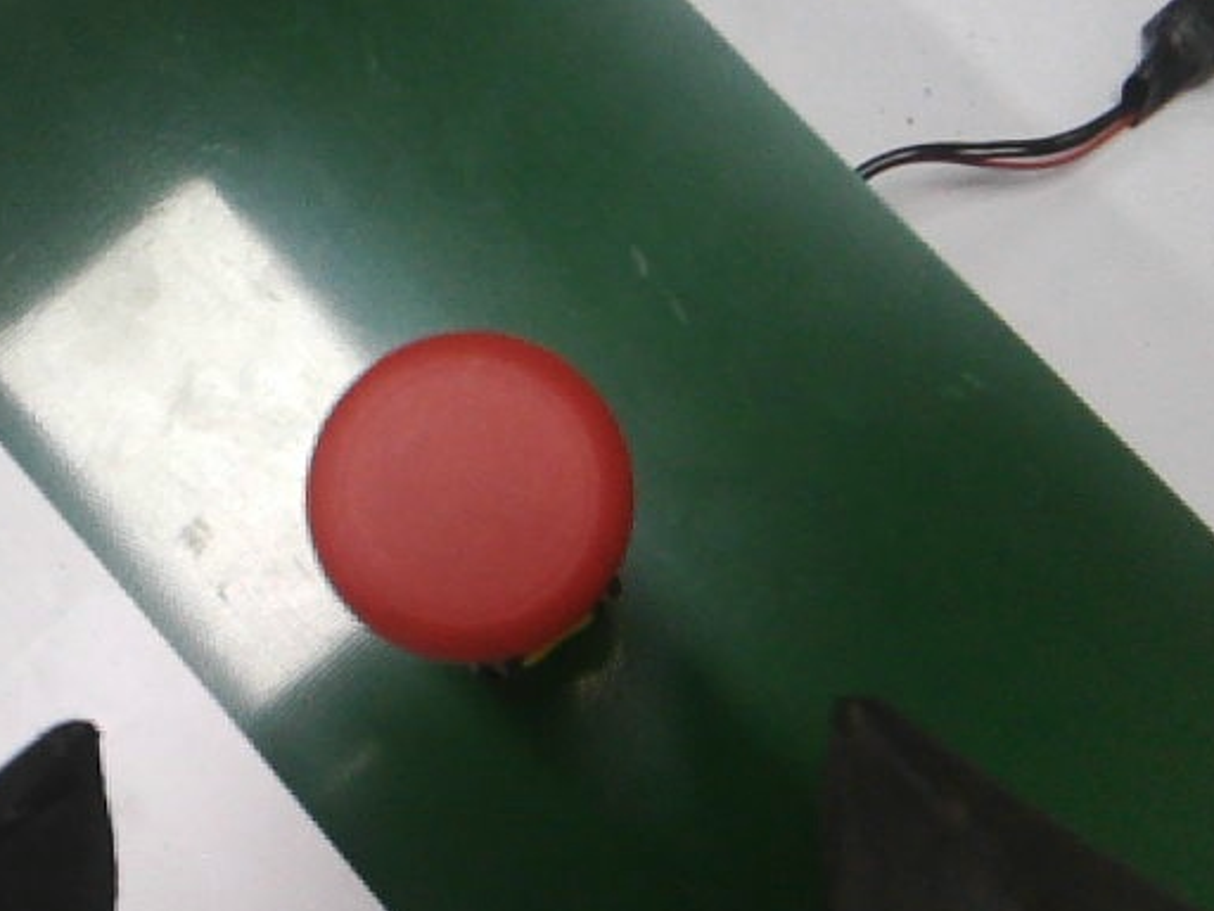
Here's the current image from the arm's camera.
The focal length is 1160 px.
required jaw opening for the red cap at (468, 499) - 2.8 centimetres
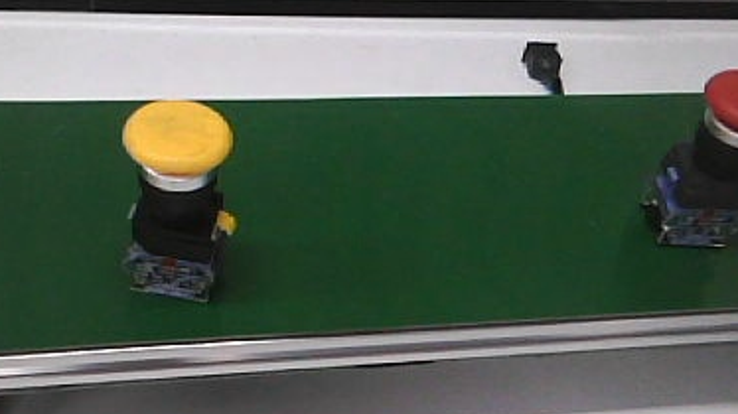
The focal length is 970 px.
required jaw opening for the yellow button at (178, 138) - 3.8 centimetres
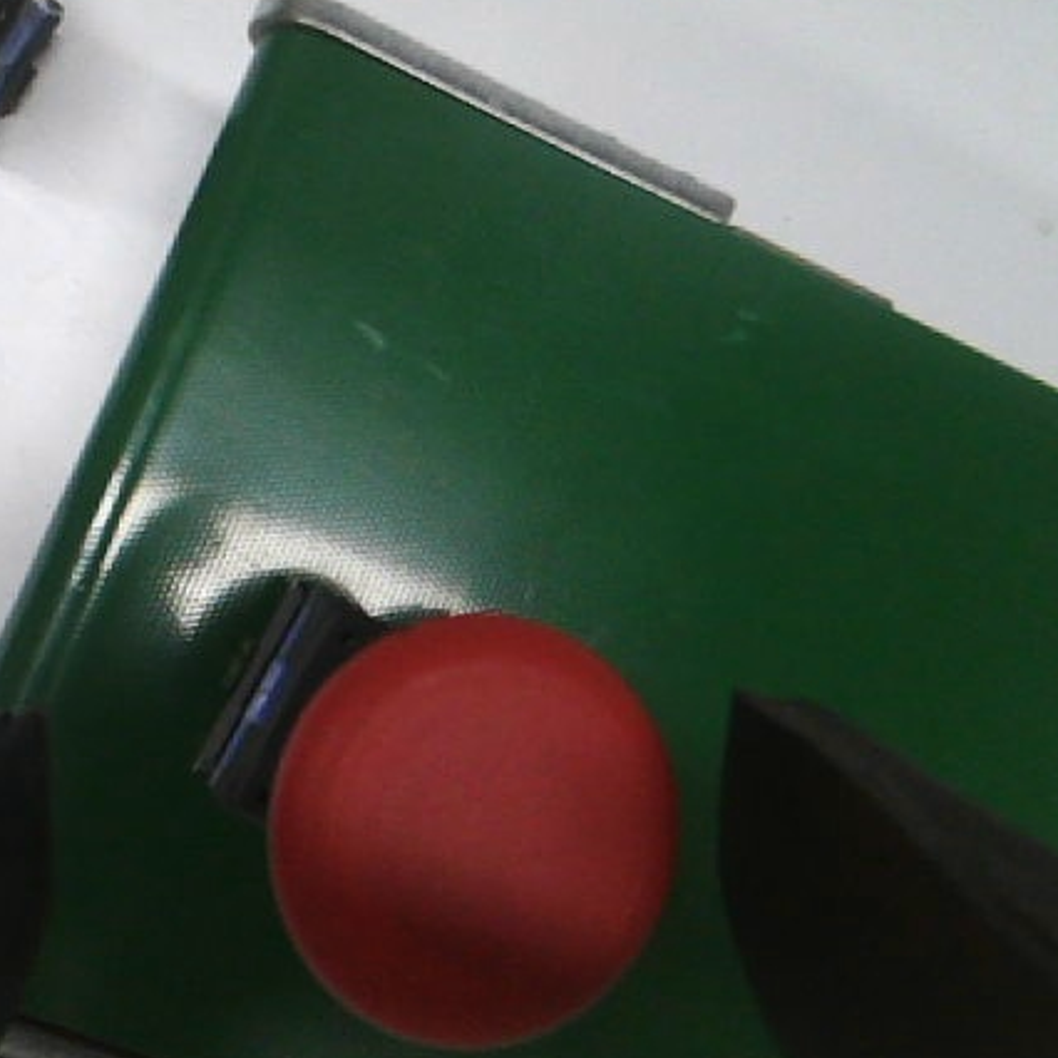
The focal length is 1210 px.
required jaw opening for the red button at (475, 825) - 4.1 centimetres
